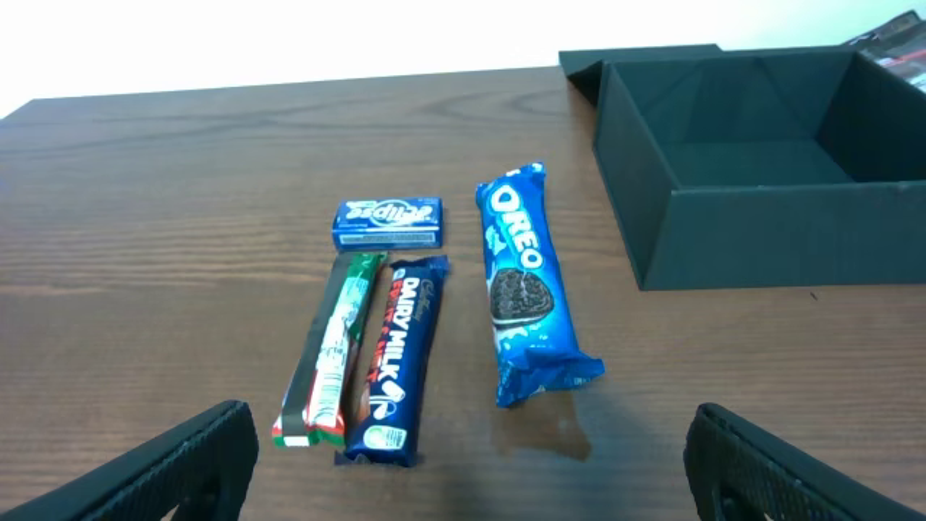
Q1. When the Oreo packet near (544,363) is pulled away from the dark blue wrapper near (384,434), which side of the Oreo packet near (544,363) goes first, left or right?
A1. Right

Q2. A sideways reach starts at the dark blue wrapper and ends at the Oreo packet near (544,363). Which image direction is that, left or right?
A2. Right

